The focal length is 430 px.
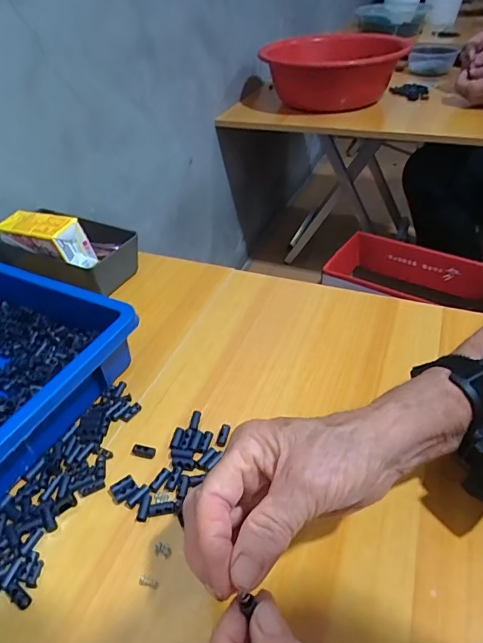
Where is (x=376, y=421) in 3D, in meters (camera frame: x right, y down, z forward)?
(0.078, 0.058, 0.249)

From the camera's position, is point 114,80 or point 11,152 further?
point 114,80

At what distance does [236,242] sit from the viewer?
126.7cm

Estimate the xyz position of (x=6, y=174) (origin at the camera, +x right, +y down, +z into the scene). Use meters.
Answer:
(-0.304, -0.189, 0.558)

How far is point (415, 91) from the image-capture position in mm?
1058

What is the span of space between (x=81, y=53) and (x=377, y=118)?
2.300ft

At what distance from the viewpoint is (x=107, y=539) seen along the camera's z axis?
0.311 meters

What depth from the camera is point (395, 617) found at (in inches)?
10.42

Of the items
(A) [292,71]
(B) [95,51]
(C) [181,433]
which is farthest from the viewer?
(A) [292,71]

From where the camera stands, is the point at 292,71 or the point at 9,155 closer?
the point at 9,155

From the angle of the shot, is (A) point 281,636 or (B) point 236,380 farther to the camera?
(B) point 236,380

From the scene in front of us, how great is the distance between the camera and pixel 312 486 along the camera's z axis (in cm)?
22.0

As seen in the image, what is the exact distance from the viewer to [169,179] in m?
0.887

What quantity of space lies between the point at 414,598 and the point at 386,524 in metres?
0.045

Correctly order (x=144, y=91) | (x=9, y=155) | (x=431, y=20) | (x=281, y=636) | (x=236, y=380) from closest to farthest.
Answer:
(x=281, y=636) → (x=236, y=380) → (x=9, y=155) → (x=144, y=91) → (x=431, y=20)

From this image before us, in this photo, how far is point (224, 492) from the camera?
23.3 centimetres

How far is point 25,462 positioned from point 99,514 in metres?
0.082

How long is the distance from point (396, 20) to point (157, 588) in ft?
6.131

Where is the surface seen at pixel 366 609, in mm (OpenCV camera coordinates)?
(77, 178, 268)

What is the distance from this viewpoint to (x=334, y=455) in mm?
230

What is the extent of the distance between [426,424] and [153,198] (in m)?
0.721

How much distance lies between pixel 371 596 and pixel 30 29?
0.688 meters

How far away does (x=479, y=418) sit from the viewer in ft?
0.934
